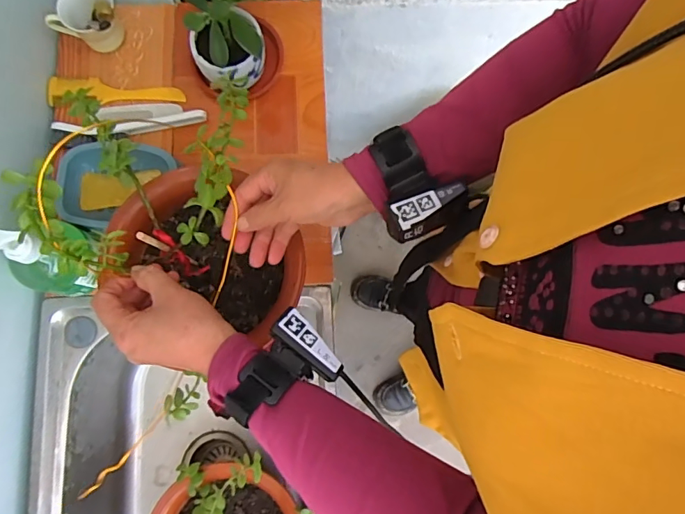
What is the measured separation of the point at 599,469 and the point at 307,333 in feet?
0.83

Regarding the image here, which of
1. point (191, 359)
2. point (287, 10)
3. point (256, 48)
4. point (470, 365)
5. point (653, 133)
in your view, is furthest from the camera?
point (287, 10)

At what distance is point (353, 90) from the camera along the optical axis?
100.4 cm

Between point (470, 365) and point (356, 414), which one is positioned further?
point (356, 414)

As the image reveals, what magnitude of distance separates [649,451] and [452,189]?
25.4cm

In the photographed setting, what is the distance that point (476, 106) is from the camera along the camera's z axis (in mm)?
357

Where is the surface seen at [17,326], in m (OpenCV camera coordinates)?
(-0.440, 0.095, 0.624)

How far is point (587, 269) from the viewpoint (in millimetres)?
196

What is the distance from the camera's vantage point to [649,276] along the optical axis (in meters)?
0.17

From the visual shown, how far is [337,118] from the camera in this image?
1.14m

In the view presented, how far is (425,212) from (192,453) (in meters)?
0.58

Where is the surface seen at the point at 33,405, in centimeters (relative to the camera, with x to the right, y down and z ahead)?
(-40.1, 19.2, 59.9)

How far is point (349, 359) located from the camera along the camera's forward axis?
1288mm

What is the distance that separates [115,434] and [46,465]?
4.92 inches

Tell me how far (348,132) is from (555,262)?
3.465 ft

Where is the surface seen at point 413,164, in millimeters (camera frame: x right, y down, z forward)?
(59, -77, 384)

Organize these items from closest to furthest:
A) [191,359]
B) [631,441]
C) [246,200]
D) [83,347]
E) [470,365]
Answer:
[631,441] < [470,365] < [191,359] < [246,200] < [83,347]

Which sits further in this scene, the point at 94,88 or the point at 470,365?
the point at 94,88

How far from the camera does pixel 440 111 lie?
0.37m

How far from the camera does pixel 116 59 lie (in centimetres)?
65.8

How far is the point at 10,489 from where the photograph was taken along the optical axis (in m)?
0.54

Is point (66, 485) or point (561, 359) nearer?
point (561, 359)

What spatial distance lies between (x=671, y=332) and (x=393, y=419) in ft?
3.95
